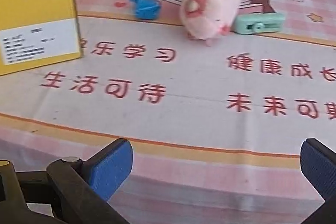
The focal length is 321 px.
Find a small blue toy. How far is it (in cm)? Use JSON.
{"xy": [144, 6], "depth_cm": 40.3}
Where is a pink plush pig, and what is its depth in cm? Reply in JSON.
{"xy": [210, 3], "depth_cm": 35.5}
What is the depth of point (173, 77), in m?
0.335
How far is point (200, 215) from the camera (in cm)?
24.6
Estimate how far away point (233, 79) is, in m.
0.344
